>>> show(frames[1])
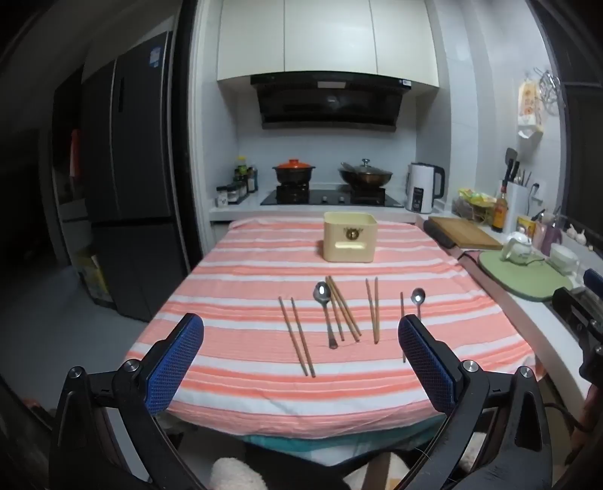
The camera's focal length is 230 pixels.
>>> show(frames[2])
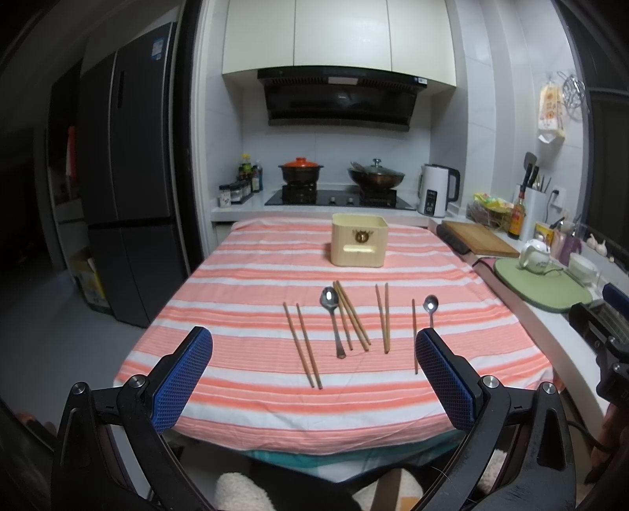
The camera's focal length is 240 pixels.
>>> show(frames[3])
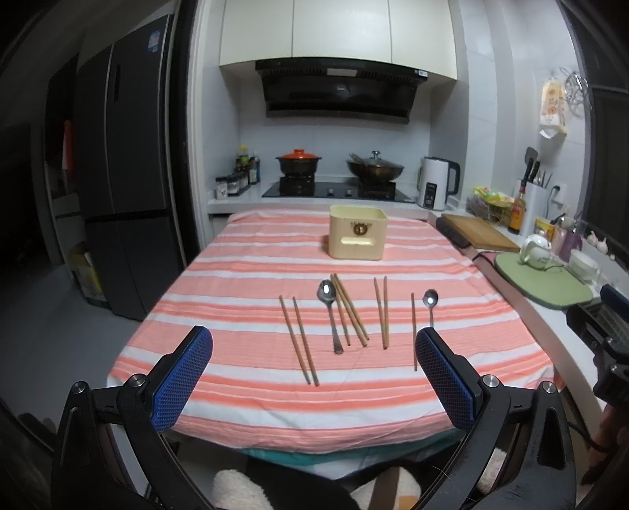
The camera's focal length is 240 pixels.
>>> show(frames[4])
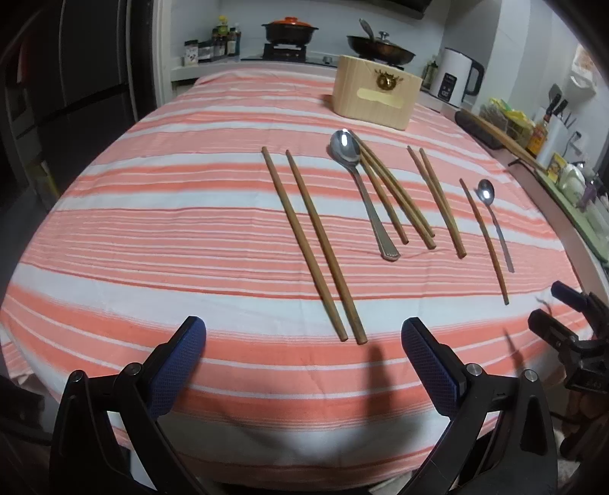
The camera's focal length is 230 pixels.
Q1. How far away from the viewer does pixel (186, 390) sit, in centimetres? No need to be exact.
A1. 10 centimetres

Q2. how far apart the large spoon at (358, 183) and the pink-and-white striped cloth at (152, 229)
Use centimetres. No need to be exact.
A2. 21 centimetres

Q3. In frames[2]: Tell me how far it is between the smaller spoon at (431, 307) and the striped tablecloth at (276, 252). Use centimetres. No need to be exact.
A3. 51 centimetres

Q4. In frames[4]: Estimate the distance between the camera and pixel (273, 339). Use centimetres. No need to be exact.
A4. 13 centimetres

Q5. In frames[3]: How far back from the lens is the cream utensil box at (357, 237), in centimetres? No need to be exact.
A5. 67 centimetres

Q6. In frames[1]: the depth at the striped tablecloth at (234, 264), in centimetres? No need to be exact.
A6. 71 centimetres

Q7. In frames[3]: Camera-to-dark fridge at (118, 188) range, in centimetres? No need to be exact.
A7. 96 centimetres

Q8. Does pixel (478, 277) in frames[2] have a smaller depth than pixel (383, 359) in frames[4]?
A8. No

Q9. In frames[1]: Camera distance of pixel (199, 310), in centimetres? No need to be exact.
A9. 50 centimetres

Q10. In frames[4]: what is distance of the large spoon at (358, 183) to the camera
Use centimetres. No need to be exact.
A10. 24 centimetres

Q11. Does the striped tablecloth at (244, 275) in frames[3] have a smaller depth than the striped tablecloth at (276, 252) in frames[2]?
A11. Yes

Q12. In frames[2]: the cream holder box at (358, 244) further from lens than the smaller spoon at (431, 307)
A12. Yes

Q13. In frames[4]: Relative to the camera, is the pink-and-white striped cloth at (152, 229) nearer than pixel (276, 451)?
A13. No

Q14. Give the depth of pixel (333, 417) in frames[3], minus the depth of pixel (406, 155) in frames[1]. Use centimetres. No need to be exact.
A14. -117 centimetres

